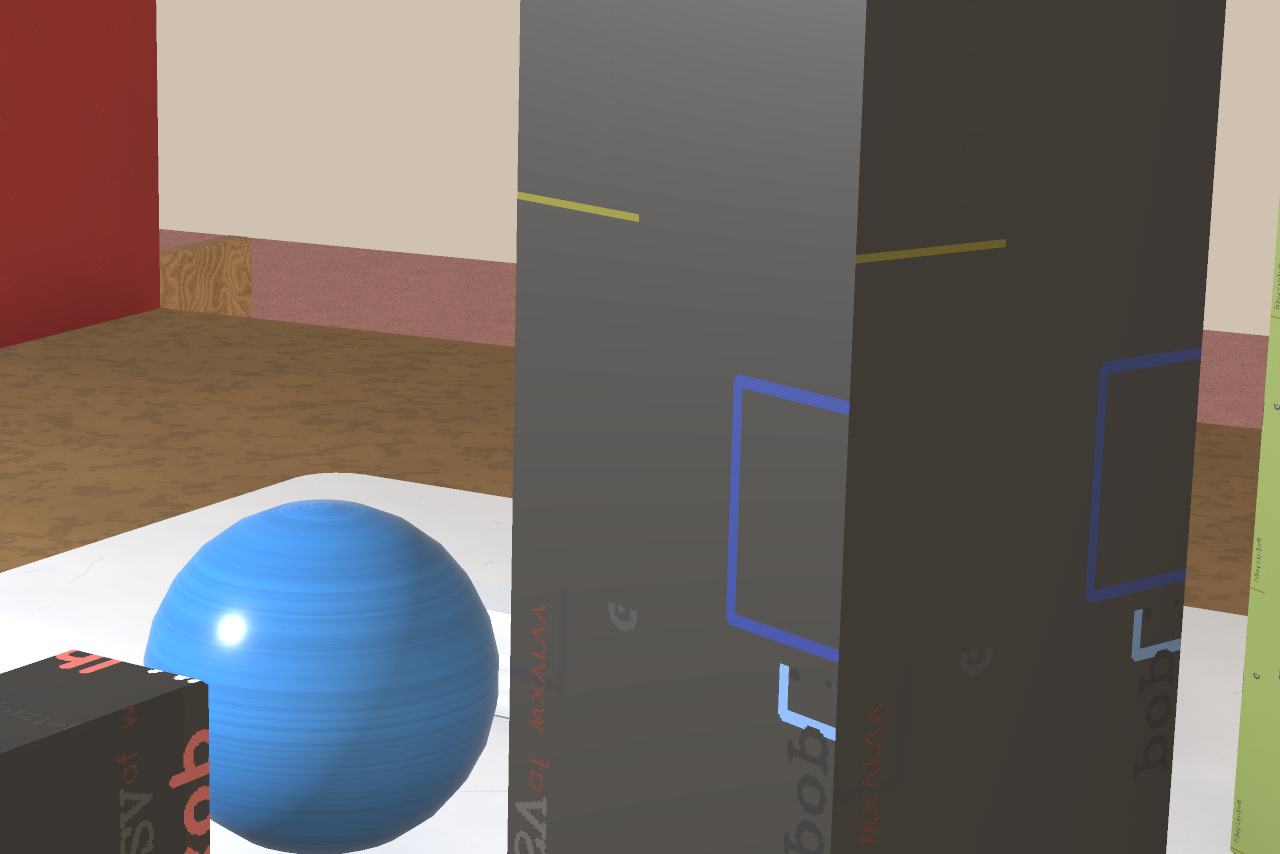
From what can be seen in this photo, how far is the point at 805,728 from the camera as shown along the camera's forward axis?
342 millimetres

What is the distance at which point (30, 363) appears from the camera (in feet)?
3.37

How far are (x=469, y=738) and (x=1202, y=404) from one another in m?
3.92

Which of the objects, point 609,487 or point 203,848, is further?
point 203,848

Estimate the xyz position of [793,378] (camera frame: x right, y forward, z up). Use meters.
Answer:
(0.019, 0.336, 0.006)

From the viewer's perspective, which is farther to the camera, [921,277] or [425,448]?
[425,448]

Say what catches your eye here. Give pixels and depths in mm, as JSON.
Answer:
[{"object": "ball", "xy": [331, 673], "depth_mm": 502}]

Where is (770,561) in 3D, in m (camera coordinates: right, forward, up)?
(0.017, 0.343, -0.017)

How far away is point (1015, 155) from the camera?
34.0cm

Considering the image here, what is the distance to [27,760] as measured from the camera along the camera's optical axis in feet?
1.24

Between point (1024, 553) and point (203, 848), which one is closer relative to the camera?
point (1024, 553)

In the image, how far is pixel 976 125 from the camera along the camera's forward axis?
33.4 centimetres

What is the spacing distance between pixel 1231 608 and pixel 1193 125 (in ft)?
1.29

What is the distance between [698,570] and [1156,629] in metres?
0.07

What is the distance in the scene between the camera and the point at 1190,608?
2.393 ft

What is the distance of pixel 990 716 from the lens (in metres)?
0.36

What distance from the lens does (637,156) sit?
0.35 metres

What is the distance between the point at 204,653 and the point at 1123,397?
0.21 meters
